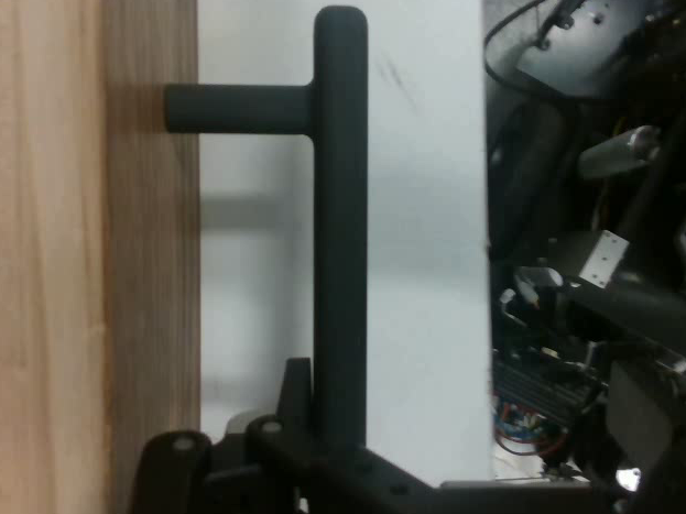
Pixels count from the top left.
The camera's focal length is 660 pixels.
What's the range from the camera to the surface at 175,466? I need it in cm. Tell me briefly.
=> The depth of the surface at 175,466 is 11.4 cm.
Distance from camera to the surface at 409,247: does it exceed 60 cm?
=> Nope
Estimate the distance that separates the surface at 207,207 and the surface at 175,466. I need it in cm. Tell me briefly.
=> As the crow flies, the surface at 207,207 to the surface at 175,466 is 15.7 cm.
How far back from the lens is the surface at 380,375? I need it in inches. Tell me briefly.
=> From the viewpoint of this photo, the surface at 380,375 is 10.5 in away.
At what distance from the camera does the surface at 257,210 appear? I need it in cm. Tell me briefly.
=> Looking through the camera, the surface at 257,210 is about 26.2 cm away.
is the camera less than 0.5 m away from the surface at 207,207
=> Yep
